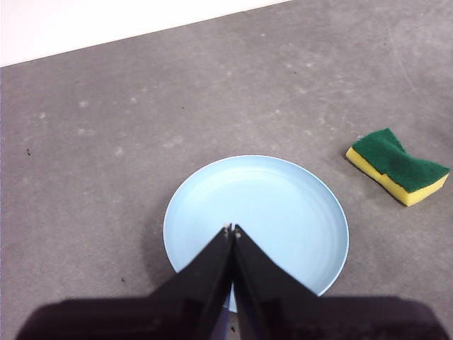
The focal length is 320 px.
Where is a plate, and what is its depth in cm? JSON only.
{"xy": [258, 193], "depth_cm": 40.6}
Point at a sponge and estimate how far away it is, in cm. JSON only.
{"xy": [409, 177], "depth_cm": 39.0}
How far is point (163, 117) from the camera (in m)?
0.52
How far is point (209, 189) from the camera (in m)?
0.40
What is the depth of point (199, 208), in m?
0.39
